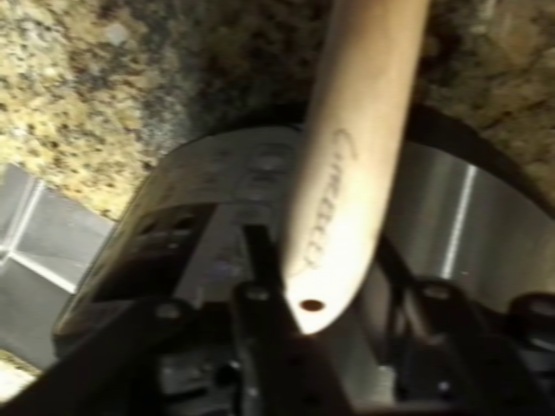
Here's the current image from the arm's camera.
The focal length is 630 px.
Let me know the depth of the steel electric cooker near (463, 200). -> 26.1 cm.
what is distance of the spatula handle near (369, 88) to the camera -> Maybe 14.7 cm.
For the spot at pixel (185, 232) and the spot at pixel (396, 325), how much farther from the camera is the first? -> 10.1 cm, approximately.
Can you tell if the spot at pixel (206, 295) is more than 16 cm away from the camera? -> Yes
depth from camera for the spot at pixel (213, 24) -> Approximately 31.1 cm.
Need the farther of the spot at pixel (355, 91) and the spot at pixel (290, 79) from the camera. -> The spot at pixel (290, 79).
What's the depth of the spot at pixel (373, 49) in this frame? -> It's 14.7 cm away.
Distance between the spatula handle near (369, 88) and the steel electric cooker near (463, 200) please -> They're about 12.8 cm apart.
